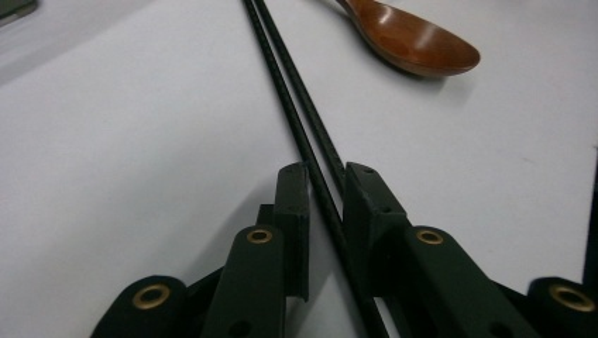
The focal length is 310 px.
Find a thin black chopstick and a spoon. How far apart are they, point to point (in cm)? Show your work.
Thin black chopstick: pixel (329, 211), depth ≈ 9.8 cm
Spoon: pixel (416, 45), depth ≈ 15.5 cm
Gap across the image ≈ 9.1 cm
Depth gap = 15.5 − 9.8 = 5.7 cm
Distance = √(gap across the image² + depth gap²) = √(9.1² + 5.7²) = 10.7 cm
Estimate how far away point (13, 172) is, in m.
0.109
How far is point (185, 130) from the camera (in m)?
0.127
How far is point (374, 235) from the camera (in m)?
0.074
